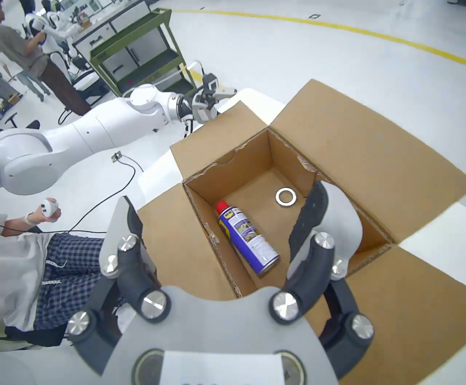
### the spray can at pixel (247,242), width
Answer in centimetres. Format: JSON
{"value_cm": 6.6}

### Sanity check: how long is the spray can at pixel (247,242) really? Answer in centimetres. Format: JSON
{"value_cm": 20.2}

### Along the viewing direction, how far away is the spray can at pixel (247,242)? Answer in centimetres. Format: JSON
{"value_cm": 37.7}

